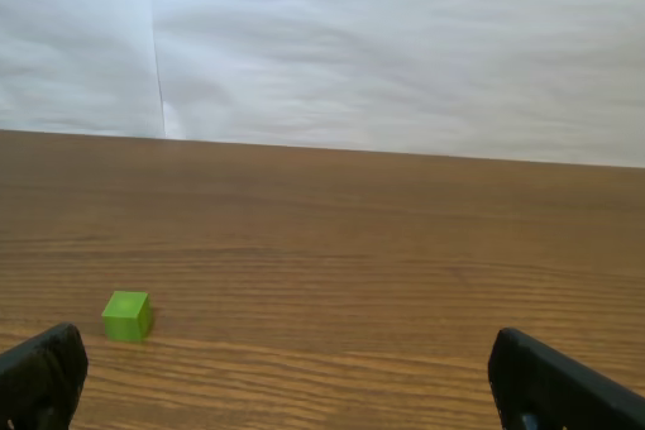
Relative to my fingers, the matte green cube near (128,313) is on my left.
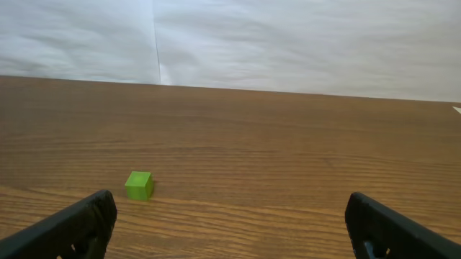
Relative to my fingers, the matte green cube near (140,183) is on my left.
